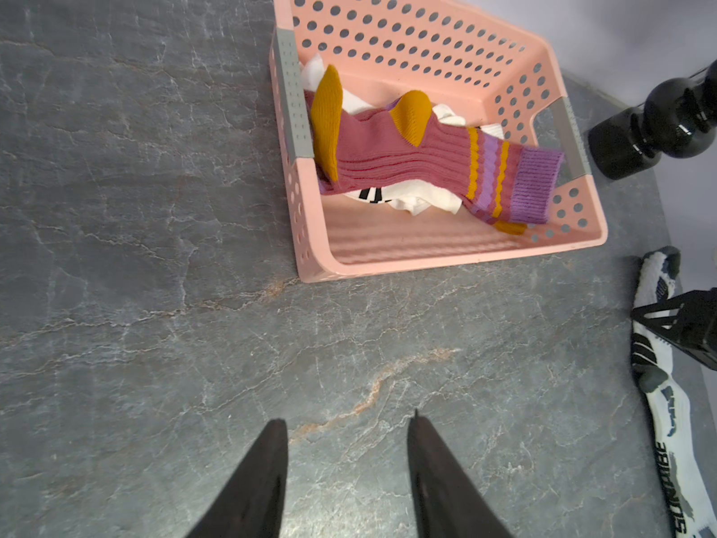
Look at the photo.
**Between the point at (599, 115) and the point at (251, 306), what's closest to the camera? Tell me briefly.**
Going with the point at (251, 306).

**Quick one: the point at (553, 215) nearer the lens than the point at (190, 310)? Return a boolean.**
false

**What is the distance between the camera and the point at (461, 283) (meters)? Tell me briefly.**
It's 0.32 m away.

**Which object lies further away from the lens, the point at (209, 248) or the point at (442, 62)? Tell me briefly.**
the point at (442, 62)

